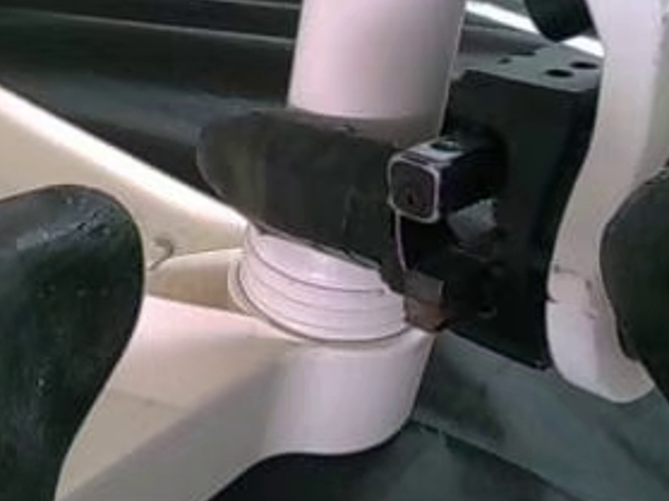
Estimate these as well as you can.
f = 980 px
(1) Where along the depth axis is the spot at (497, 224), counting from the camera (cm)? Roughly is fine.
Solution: 19 centimeters.
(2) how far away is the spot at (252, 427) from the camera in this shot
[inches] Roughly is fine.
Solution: 9 inches.
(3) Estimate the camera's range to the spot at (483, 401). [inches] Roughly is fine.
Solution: 11 inches.
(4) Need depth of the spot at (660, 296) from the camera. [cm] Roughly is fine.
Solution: 9 centimeters.
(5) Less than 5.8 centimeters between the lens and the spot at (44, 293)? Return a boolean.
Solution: False
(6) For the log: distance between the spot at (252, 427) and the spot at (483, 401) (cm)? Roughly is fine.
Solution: 8 centimeters.
